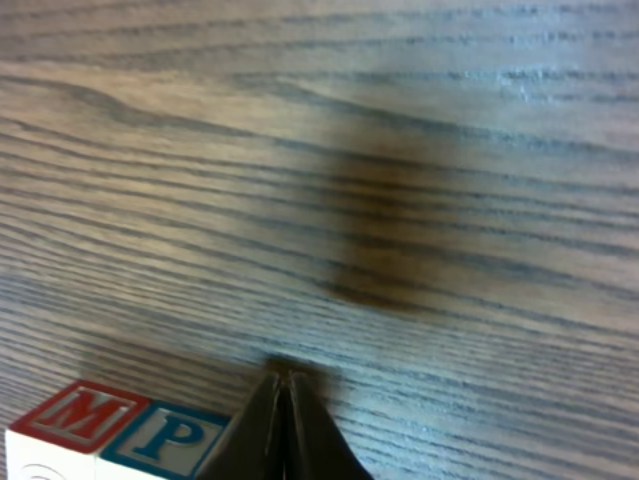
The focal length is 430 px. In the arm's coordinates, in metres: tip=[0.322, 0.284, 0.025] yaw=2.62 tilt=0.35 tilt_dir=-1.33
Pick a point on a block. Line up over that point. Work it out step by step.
Block: at (56, 439)
Where the gripper would land: (309, 340)
Error right in the image: about -0.067 m
Error up in the image: about -0.027 m
Image right, in the arm's axes = (cos(yaw), sin(yaw)) = (cos(2.62), sin(2.62)) = (-0.867, 0.498)
Image up, in the arm's axes = (-sin(yaw), cos(yaw)) = (-0.498, -0.867)
Move = error right * image right + error up * image up = -0.067 * (-0.867, 0.498) + (-0.027) * (-0.498, -0.867) = (0.072, -0.010) m
New position = tip + move = (0.322, 0.284) + (0.072, -0.010) = (0.394, 0.274) m
Length of the move = sqrt(0.072^2 + (-0.010)^2) = 0.073 m
Lined up before the move (within 0.02 m)? 0.073 >= 0.02, so no
